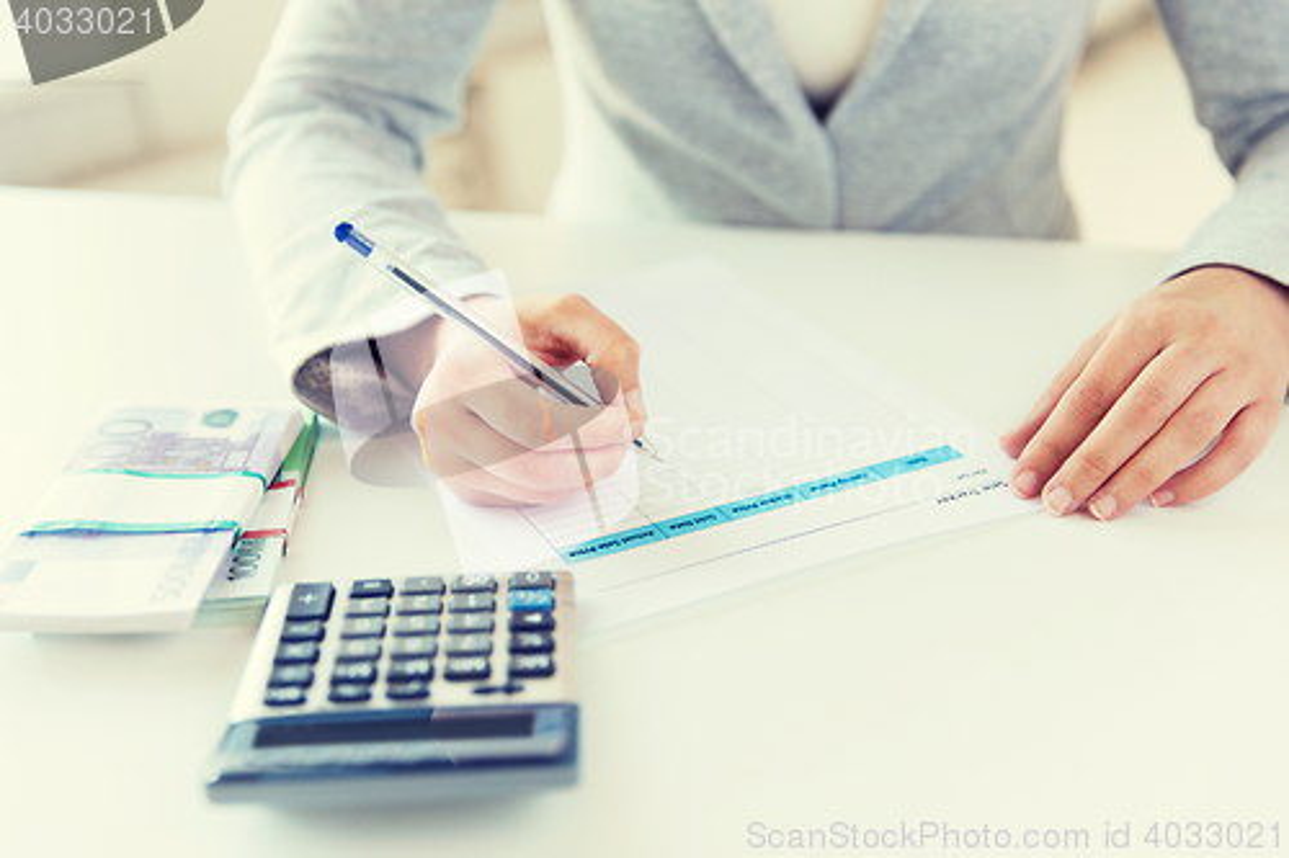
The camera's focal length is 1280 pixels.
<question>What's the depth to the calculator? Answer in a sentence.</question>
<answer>Measured from the camera, the calculator is 36.8 centimeters away.</answer>
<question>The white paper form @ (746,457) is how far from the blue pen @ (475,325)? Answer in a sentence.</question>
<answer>The 3D distance between the blue pen @ (475,325) and the white paper form @ (746,457) comes to 11.8 centimeters.</answer>
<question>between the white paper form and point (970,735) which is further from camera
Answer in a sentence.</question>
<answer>Out of the white paper form and point (970,735), the one further from the camera is the white paper form.</answer>
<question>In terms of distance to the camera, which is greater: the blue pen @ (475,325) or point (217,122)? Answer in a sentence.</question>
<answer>From the camera's viewpoint, the farther of the blue pen @ (475,325) and point (217,122) is point (217,122).</answer>
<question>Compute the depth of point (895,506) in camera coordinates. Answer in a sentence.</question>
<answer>Along the camera's viewing axis, point (895,506) is 46.9 centimeters out.</answer>
